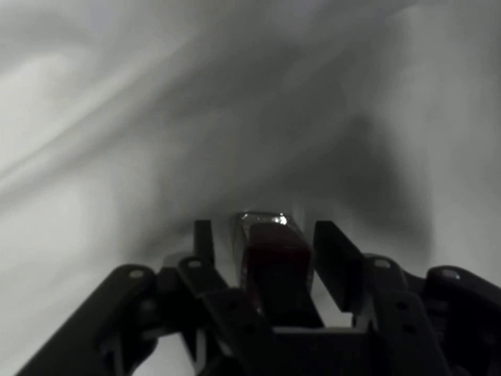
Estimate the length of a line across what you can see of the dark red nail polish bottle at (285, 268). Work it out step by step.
True size ≈ 2.6 cm
Edges: (239, 275), (311, 265)
Size in pixels = sqrt((311 - 239)^2 + (275 - 265)^2) = 73 px
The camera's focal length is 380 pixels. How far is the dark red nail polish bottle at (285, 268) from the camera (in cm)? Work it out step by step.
Depth = focal length * true size / size in pixels = 380 * 2.6 / 73 = 13.5 cm
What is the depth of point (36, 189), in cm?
18.2
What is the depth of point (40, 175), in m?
0.180
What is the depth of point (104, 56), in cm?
16.5
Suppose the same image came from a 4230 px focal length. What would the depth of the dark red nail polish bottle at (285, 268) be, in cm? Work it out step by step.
Depth = focal length * true size / size in pixels = 4230 * 2.6 / 73 = 150.7 cm
